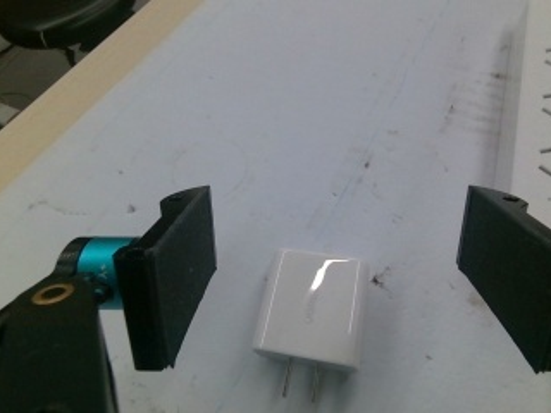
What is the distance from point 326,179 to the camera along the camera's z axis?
0.23 m

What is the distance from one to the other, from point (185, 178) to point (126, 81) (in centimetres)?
11.6

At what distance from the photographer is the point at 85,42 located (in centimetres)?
84.2

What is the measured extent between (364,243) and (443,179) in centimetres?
6.5

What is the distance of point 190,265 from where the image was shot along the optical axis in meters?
0.09

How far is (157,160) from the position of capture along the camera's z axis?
26.0cm

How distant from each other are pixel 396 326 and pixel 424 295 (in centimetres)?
2.2

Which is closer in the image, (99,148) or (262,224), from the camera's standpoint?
(262,224)

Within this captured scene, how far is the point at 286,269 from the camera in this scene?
0.581 feet

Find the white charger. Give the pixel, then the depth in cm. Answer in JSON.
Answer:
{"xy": [312, 308], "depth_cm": 16.6}

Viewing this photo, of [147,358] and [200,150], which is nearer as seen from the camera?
[147,358]

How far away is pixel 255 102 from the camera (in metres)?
0.28

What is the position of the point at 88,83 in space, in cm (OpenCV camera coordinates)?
(-15.6, -10.3, 32.5)

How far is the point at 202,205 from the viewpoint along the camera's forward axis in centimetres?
10.0

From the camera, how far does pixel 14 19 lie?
0.82 metres

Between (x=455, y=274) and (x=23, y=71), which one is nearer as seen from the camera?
(x=455, y=274)

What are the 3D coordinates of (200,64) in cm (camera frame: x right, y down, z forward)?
(-5.9, -11.4, 30.5)

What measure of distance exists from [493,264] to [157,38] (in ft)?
1.11
